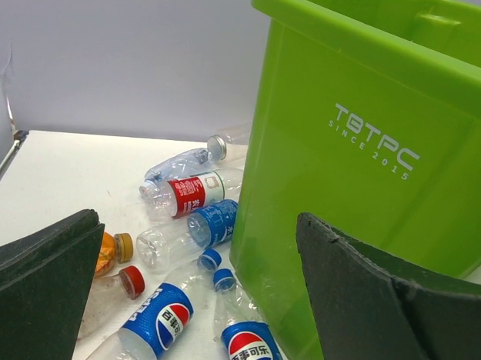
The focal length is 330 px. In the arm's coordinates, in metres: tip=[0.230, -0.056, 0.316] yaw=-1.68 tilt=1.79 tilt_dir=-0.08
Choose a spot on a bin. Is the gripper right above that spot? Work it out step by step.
Bin: at (376, 168)
Where the gripper would land: below the image
Offset right in the image ≈ 0.127 m
Offset up in the image ≈ 0.083 m
Image right, in the arm's axes = (cos(yaw), sin(yaw)) = (cos(-1.68), sin(-1.68)) = (-0.109, -0.994)
Image up, in the arm's axes = (-sin(yaw), cos(yaw)) = (0.994, -0.109)
Move = offset right · image right + offset up · image up = 0.127 · (-0.109, -0.994) + 0.083 · (0.994, -0.109) = (0.069, -0.135) m
New position = tip + move = (0.230, -0.056) + (0.069, -0.135) = (0.299, -0.191) m
Length of the move = √(0.069² + (-0.135)²) = 0.152 m
Lined up (within 0.02 m)? 0.152 ≥ 0.02, so no
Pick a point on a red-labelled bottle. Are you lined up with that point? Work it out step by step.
Red-labelled bottle: at (192, 192)
Where the gripper would land: below the image
Offset right in the image ≈ 0.009 m
Offset up in the image ≈ 0.316 m
Image right, in the arm's axes = (cos(yaw), sin(yaw)) = (cos(-1.68), sin(-1.68)) = (-0.109, -0.994)
Image up, in the arm's axes = (-sin(yaw), cos(yaw)) = (0.994, -0.109)
Move = offset right · image right + offset up · image up = 0.009 · (-0.109, -0.994) + 0.316 · (0.994, -0.109) = (0.313, -0.043) m
New position = tip + move = (0.230, -0.056) + (0.313, -0.043) = (0.543, -0.099) m
Length of the move = √(0.313² + (-0.043)²) = 0.316 m
Lined up (within 0.02 m)? 0.316 ≥ 0.02, so no
